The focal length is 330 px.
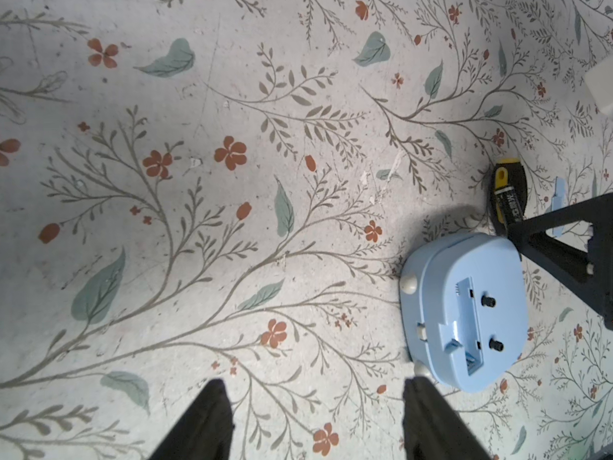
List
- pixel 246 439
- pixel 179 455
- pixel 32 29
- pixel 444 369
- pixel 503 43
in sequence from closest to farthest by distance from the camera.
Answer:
pixel 179 455 → pixel 32 29 → pixel 246 439 → pixel 444 369 → pixel 503 43

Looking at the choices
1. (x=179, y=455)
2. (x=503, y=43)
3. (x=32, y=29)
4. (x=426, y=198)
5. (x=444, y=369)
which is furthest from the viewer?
(x=503, y=43)

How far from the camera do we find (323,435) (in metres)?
0.208

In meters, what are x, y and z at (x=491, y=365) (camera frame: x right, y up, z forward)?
(0.121, -0.082, 0.222)

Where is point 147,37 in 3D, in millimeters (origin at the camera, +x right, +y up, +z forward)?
(-74, 84, 151)

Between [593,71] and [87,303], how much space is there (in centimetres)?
28.0

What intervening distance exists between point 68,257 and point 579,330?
0.464 m

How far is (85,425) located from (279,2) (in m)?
0.215

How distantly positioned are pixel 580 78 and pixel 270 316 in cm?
42.0

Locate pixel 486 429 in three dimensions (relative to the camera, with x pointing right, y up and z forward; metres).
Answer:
(0.151, -0.155, 0.288)

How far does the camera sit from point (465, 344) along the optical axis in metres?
0.216

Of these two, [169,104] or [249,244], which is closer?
[169,104]

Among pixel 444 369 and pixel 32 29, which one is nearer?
pixel 32 29

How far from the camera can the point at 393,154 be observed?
22.7 cm

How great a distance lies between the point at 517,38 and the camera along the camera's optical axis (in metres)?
0.296

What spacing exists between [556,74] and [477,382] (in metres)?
0.306

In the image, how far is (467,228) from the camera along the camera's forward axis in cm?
26.8

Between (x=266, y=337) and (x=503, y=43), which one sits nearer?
(x=266, y=337)

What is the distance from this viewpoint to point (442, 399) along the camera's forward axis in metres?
0.087

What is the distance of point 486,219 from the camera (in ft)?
0.920

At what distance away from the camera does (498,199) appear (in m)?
0.268

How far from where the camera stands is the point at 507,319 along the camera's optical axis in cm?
22.9

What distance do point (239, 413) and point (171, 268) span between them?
80mm
